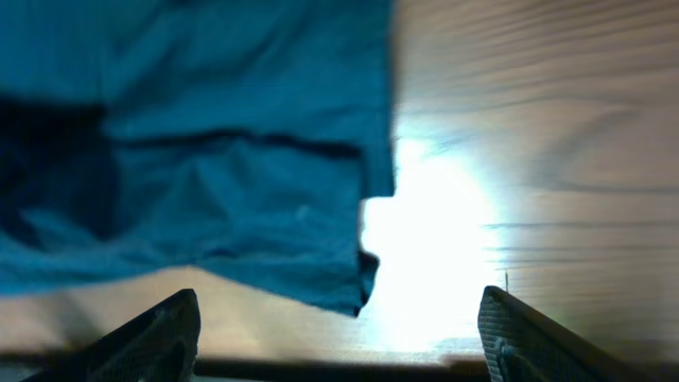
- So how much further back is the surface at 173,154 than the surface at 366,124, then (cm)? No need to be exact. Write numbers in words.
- Four centimetres
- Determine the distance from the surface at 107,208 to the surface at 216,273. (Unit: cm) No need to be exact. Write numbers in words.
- Ten centimetres
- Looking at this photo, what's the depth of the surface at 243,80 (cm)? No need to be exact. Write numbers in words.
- Twenty-two centimetres
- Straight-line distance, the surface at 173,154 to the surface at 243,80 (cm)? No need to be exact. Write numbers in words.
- Eight centimetres
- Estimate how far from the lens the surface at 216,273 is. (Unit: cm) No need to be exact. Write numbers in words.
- Thirty centimetres
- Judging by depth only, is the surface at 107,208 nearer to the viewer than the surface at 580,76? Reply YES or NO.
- NO
